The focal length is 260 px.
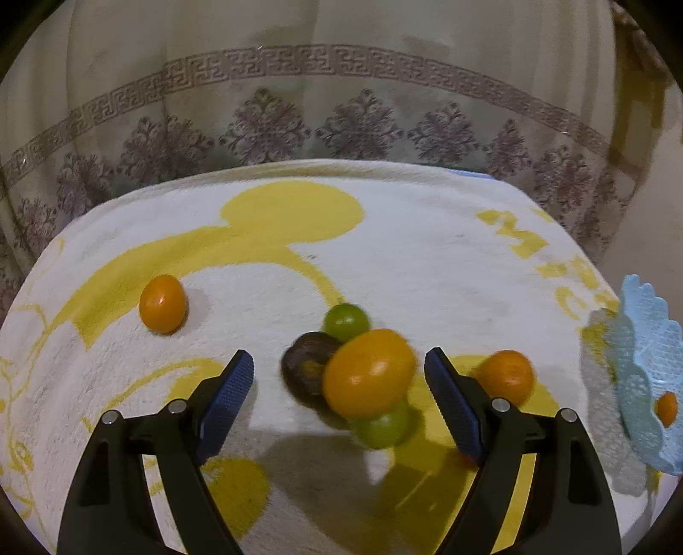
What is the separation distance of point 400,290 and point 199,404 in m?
0.157

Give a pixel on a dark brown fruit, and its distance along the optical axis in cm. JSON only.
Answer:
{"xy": [305, 369], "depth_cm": 12.6}

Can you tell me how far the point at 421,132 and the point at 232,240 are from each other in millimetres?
370

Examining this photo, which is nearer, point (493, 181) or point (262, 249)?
point (262, 249)

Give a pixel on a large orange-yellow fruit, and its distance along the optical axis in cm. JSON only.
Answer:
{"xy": [369, 372], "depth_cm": 9.8}

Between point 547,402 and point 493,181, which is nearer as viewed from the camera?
point 547,402

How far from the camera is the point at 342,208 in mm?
272

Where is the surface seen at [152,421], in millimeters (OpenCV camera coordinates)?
(-61, 46, 60)

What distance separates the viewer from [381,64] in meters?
0.285

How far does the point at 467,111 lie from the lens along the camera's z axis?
350 millimetres

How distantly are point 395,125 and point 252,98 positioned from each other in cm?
23.3

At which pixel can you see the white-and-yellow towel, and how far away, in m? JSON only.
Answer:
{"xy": [405, 238], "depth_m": 0.238}

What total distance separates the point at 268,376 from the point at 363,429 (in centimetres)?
6.5

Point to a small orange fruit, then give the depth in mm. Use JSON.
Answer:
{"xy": [163, 302], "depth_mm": 146}

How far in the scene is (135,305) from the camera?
0.541 ft

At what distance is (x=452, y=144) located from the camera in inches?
15.93

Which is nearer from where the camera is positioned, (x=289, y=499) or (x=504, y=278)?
(x=289, y=499)

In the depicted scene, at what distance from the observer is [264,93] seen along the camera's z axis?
302mm

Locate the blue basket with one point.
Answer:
[644, 354]

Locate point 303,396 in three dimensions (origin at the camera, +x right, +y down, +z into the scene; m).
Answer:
(-0.019, 0.062, 0.130)

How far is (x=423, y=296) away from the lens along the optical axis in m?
0.191

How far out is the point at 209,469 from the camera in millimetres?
101

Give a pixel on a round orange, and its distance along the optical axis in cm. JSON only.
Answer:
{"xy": [505, 376], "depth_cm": 11.7}
